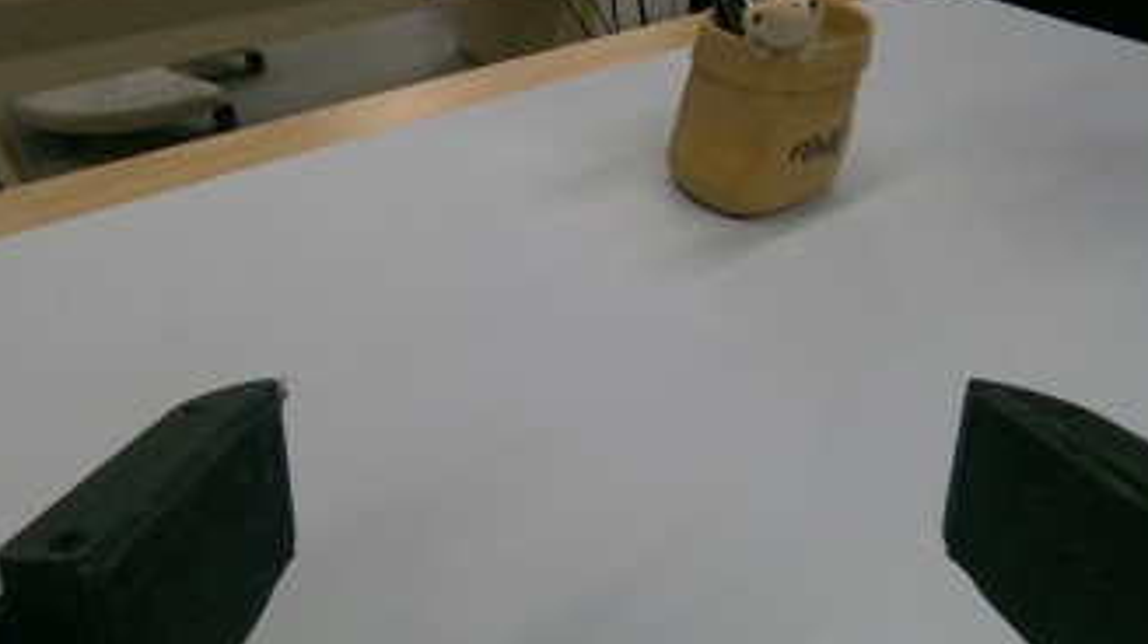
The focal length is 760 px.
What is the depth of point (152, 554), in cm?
6.8
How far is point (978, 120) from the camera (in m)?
0.431
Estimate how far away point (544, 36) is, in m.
1.747
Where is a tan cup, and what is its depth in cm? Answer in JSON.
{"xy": [764, 124], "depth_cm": 32.2}
